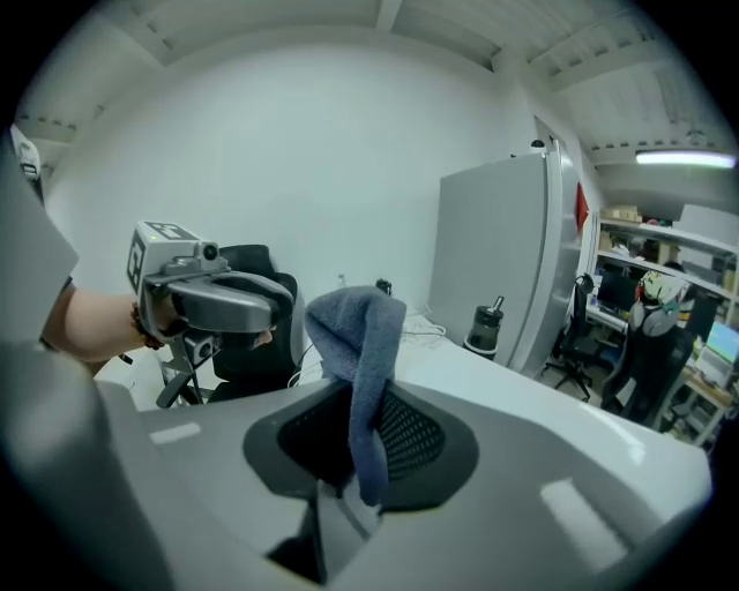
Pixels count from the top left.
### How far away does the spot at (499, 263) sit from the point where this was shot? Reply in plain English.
I'd say 52.6 cm.

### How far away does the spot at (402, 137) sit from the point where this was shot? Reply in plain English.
I'd say 73.2 cm.

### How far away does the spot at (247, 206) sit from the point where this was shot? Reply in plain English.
I'd say 71.6 cm.

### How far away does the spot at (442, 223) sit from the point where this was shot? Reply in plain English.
I'd say 77.1 cm.

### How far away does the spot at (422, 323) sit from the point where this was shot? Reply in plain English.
I'd say 87.1 cm.

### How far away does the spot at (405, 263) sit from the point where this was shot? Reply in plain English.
I'd say 93.9 cm.

